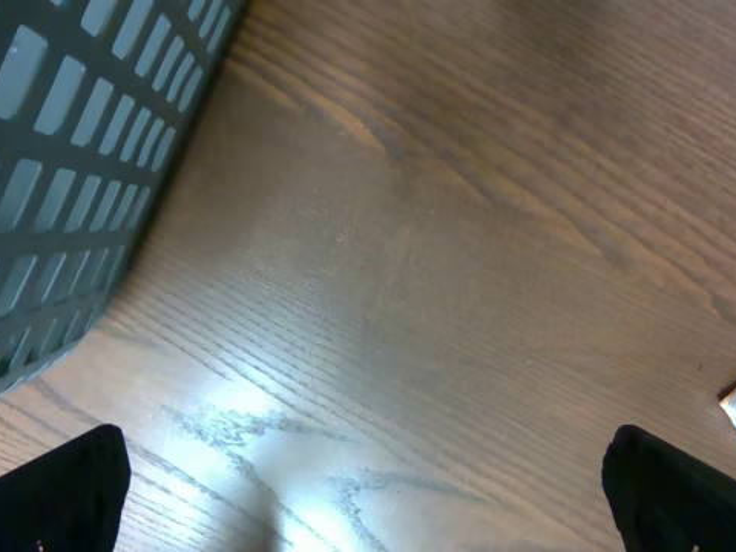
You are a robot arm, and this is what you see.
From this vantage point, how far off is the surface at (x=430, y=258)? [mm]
about 334 mm
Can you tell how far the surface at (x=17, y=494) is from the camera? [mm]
about 67 mm
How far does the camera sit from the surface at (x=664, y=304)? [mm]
about 338 mm
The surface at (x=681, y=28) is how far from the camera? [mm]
about 329 mm
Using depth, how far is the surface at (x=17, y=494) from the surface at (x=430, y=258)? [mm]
about 285 mm
